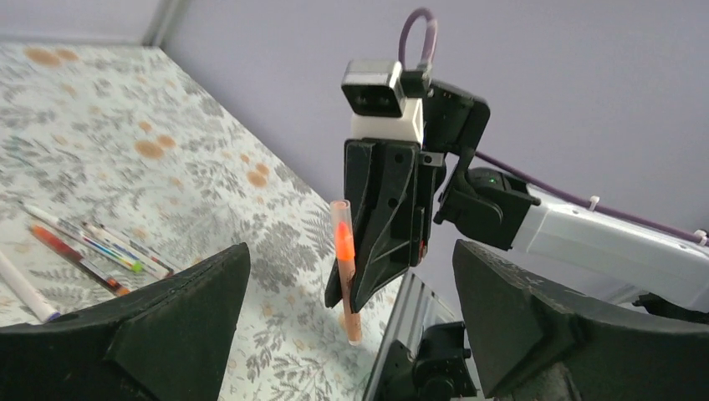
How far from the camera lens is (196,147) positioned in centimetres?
61.2

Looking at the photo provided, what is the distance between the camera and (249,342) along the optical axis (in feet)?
1.42

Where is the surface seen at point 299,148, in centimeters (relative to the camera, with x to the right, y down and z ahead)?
(-12.1, -11.9, 76.8)

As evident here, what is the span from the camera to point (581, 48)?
568 millimetres

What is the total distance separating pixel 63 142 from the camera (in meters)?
0.45

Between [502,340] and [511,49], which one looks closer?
[502,340]

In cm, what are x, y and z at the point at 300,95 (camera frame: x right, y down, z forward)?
(-11.3, -22.0, 72.7)

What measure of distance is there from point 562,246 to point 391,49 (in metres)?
0.46

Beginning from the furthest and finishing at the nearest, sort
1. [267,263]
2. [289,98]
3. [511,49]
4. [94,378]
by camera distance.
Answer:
[289,98]
[511,49]
[267,263]
[94,378]

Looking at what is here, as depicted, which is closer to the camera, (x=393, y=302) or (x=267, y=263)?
(x=267, y=263)

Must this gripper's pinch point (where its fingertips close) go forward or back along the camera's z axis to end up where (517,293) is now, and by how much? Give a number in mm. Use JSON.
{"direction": "back", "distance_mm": 58}

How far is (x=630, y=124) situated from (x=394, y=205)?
54.6 cm

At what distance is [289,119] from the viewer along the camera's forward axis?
751 mm

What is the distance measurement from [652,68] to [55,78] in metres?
0.90

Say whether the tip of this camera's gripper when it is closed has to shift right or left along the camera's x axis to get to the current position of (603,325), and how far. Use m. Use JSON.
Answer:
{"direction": "right", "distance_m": 0.045}

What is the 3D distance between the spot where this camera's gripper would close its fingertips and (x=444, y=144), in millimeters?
224

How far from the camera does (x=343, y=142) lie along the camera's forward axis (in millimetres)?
737

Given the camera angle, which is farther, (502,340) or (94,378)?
(502,340)

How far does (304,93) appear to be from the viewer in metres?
0.72

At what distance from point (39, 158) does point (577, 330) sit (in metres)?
0.55

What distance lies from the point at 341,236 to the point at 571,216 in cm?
23.3

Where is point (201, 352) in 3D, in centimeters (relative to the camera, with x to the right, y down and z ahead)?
(-4.5, 4.3, 10.3)

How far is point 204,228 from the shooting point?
1.665ft

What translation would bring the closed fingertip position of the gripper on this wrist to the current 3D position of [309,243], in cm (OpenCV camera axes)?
(-8.0, 5.0, 48.6)

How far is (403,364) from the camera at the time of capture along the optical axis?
562 millimetres

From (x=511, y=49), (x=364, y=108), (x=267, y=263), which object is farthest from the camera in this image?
(x=511, y=49)

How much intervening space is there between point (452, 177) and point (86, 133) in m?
0.49
